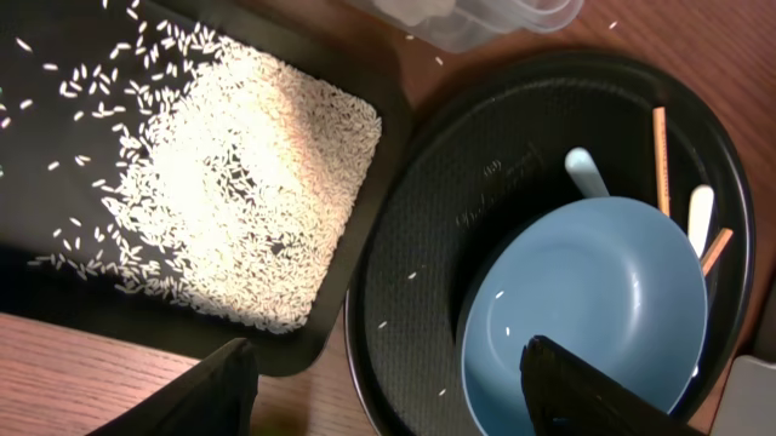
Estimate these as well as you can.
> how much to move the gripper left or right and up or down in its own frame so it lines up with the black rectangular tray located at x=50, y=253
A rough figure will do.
20 centimetres left and 4 centimetres down
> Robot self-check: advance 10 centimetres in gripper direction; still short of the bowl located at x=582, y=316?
yes
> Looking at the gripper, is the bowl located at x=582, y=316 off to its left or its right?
right
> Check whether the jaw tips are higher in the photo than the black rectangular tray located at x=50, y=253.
no
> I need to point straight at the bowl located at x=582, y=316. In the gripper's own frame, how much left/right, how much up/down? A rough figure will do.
16 centimetres right and 14 centimetres down
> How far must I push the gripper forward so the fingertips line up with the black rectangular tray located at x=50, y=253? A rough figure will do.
12 centimetres
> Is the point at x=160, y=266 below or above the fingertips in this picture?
above
